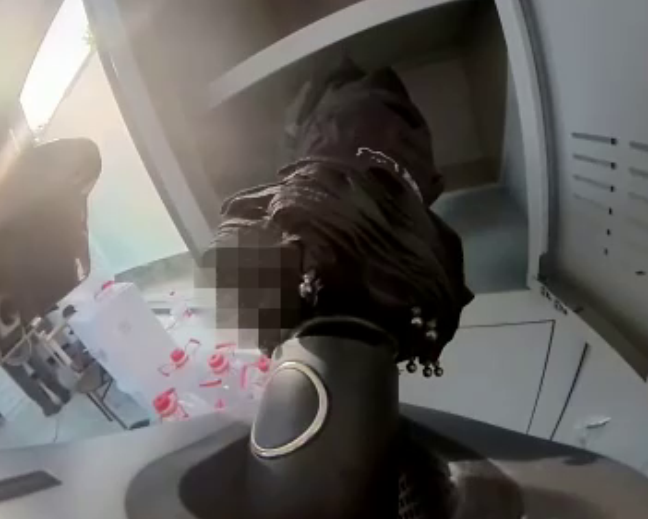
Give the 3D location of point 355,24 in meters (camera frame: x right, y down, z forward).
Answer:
(0.020, -0.164, 0.160)

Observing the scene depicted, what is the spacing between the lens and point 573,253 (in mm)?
128

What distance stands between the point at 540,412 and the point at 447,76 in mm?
514

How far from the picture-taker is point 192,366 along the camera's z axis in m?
1.065

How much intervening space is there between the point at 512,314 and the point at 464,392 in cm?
10.7

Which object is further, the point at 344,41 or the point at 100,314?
the point at 100,314

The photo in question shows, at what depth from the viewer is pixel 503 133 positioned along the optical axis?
0.254m

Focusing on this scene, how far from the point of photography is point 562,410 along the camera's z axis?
205mm

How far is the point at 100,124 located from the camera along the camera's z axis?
123.9 cm

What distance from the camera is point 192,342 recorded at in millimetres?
1196

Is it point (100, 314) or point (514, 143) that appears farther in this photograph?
point (100, 314)

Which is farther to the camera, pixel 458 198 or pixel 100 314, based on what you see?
pixel 100 314

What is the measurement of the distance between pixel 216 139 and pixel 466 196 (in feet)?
1.035

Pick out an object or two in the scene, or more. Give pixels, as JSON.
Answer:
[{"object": "umbrella", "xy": [357, 229]}]

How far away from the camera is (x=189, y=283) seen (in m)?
1.641

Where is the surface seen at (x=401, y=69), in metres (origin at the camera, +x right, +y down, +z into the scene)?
(0.134, -0.338, 0.426)

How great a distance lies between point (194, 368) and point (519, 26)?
127.2 centimetres

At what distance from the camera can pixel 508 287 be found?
17.8 cm
